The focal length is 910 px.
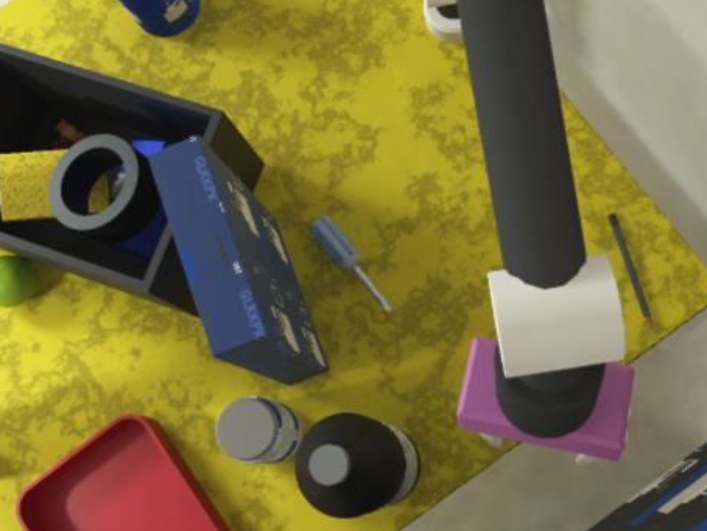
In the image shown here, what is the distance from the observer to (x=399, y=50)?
1.111 m

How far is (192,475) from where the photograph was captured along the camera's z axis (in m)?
1.032

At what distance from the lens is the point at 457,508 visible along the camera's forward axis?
1668mm

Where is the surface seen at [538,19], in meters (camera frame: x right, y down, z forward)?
(0.090, -0.121, 0.437)

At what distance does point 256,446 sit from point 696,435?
101.8 cm

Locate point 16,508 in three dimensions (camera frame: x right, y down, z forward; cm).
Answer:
(-36.3, 26.2, 102.2)

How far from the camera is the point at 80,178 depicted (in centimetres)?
99.1

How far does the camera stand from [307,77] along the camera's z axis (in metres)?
1.123

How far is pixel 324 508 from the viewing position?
0.769 m

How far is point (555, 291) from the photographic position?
44.6 cm

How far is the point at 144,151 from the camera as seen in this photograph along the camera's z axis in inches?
41.33

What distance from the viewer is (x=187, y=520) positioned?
3.369 ft

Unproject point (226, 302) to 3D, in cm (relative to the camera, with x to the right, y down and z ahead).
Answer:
(-10.6, 3.1, 77.9)
